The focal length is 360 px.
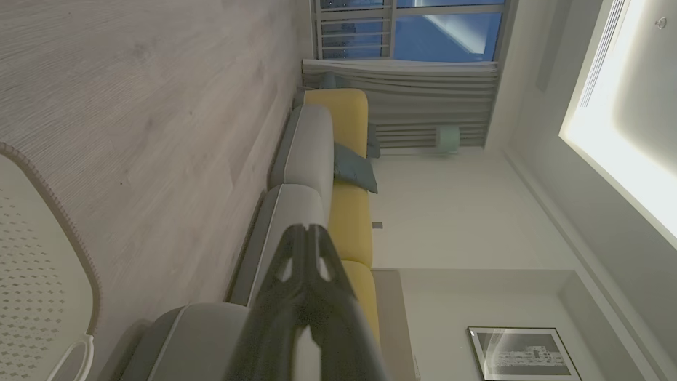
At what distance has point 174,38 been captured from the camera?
1024 millimetres

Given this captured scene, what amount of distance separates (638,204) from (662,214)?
165mm

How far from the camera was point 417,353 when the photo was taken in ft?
8.487

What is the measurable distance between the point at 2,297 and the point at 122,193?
0.356 m

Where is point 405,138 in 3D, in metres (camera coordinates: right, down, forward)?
(0.823, -0.649, 4.511)

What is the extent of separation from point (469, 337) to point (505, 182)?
1.963 meters

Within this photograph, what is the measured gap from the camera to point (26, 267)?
0.441 m

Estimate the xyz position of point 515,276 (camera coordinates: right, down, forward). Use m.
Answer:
(1.440, 0.705, 2.969)

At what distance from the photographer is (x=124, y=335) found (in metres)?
0.772

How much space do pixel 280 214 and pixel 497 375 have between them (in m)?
1.938

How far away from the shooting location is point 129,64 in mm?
802

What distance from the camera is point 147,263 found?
86.8 centimetres

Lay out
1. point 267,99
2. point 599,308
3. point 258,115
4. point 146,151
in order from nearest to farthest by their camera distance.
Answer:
point 146,151 < point 258,115 < point 267,99 < point 599,308

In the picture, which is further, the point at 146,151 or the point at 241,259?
the point at 241,259

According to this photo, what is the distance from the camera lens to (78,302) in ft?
1.527

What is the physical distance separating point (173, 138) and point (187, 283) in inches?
17.88

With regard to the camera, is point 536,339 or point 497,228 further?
point 497,228

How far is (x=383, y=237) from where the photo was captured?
10.487 ft

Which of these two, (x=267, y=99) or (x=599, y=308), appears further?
(x=599, y=308)

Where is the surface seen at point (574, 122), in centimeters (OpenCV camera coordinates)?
(228.2, -65.9, 354.2)

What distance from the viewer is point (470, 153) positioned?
455.4cm

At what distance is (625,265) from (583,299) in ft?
1.531

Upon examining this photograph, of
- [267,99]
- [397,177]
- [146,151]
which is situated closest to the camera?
[146,151]
